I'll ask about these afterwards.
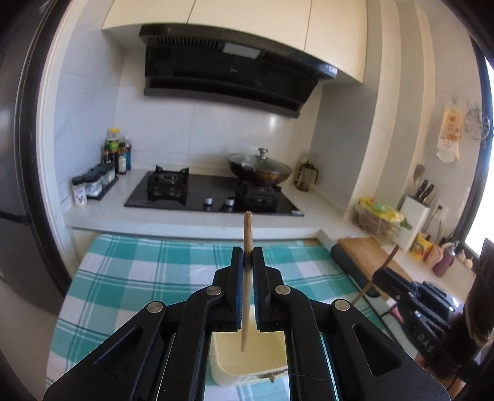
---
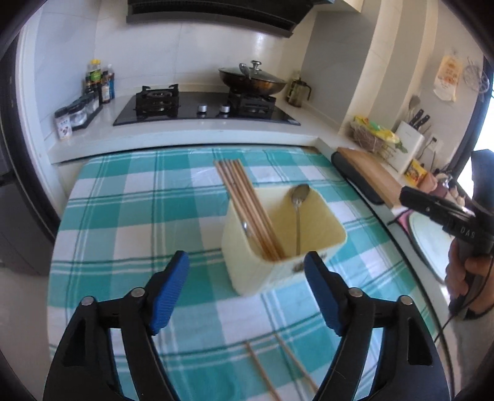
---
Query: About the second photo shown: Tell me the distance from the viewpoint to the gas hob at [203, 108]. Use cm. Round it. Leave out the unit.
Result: 63
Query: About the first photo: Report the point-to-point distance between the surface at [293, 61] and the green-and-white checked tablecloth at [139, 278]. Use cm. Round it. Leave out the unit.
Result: 100
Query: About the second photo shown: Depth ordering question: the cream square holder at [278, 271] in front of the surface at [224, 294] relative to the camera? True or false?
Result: true
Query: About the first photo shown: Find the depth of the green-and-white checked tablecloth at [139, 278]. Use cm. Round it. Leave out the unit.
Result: 42
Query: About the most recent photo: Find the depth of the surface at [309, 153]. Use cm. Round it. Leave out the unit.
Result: 70
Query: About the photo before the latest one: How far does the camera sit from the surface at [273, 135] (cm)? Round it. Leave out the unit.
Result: 114
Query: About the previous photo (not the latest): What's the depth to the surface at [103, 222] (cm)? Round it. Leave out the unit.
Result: 52
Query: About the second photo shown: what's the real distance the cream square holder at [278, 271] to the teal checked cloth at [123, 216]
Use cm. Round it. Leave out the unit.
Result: 33
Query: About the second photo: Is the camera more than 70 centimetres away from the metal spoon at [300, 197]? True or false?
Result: false
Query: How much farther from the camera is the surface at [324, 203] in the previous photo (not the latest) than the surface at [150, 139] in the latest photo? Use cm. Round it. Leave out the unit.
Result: 53
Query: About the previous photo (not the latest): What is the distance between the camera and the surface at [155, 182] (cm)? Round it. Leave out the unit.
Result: 75
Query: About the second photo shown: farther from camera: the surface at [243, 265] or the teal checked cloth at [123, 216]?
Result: teal checked cloth at [123, 216]
